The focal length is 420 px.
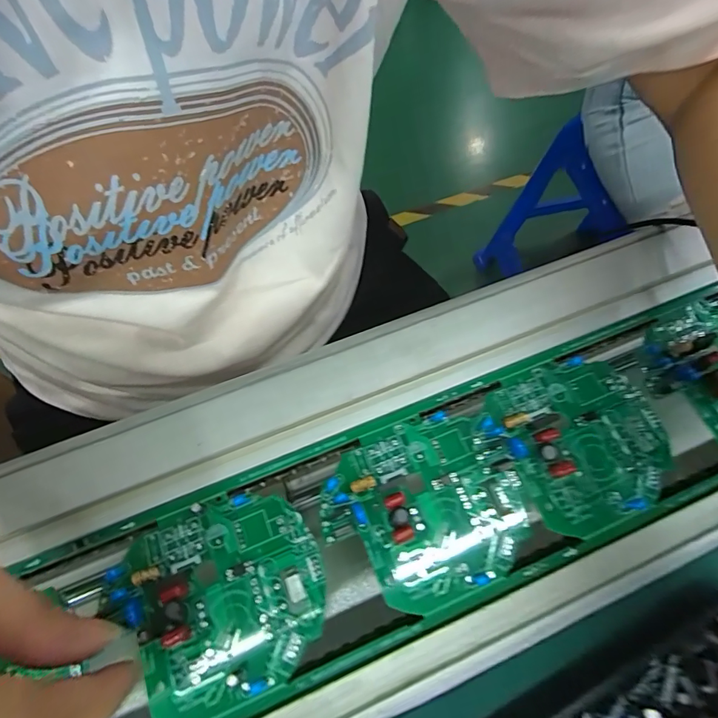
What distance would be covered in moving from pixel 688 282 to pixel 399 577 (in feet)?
0.744

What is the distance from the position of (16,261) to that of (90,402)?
0.204 m

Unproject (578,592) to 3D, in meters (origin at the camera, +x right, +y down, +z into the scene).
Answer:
(0.096, 0.102, 0.183)

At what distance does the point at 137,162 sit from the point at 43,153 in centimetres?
3.2

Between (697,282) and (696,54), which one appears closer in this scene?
(696,54)

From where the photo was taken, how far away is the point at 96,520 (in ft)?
0.640

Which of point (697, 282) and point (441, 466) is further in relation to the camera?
point (697, 282)

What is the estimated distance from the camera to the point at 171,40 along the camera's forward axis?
13.9 centimetres

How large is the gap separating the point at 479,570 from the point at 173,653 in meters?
0.139

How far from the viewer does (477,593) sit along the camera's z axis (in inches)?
7.39

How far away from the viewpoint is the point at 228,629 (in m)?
0.184

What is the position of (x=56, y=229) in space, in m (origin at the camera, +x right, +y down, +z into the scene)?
(-0.129, -0.055, 0.179)

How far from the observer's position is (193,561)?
0.641 ft

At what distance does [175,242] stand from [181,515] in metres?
0.133

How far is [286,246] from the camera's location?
0.253 m

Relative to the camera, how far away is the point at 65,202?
17.3 cm

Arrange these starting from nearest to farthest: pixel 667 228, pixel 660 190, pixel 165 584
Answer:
pixel 165 584, pixel 667 228, pixel 660 190

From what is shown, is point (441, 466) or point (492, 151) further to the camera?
point (492, 151)

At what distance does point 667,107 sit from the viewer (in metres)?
0.213

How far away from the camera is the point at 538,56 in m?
0.216

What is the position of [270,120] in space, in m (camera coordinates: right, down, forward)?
(-0.041, -0.110, 0.194)

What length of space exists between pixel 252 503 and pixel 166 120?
0.551 feet

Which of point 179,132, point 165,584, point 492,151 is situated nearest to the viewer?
point 179,132
